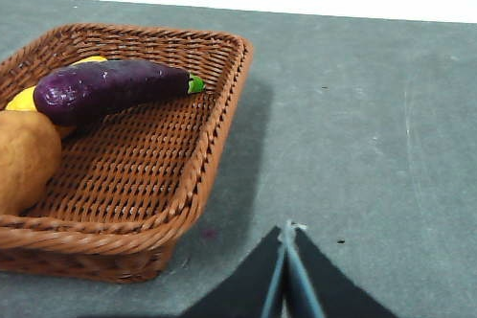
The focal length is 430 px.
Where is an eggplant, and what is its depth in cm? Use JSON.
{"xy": [79, 93], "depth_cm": 28.3}
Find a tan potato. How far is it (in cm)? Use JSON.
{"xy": [20, 146], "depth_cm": 24.2}
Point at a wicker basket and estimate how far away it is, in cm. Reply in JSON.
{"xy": [128, 189], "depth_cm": 28.9}
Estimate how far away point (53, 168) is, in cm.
26.4
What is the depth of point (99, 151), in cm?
32.1
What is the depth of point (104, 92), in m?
0.299
